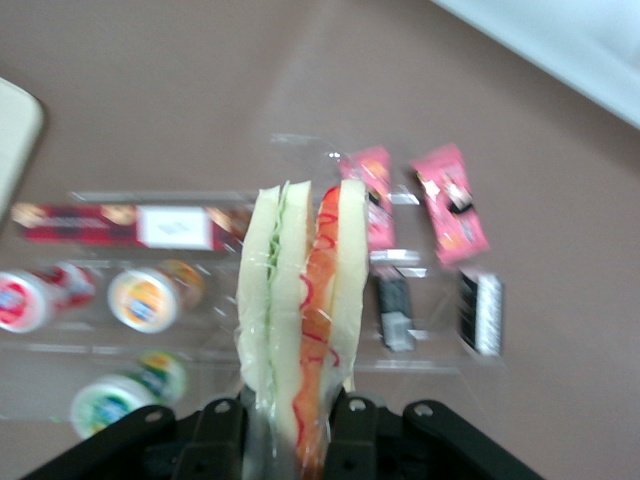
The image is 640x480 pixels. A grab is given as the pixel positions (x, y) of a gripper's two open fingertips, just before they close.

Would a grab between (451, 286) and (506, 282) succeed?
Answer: Yes

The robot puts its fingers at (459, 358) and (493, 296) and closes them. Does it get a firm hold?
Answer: No

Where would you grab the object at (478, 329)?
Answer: [[453, 309], [503, 309]]

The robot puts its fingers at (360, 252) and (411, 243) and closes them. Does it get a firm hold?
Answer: No

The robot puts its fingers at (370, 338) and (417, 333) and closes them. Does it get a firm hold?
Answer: Yes

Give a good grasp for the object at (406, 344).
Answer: [[365, 308], [417, 303]]

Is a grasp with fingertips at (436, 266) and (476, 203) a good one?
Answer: No

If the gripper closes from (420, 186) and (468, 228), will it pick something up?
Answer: No

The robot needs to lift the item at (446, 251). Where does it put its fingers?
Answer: [[416, 214], [472, 197]]

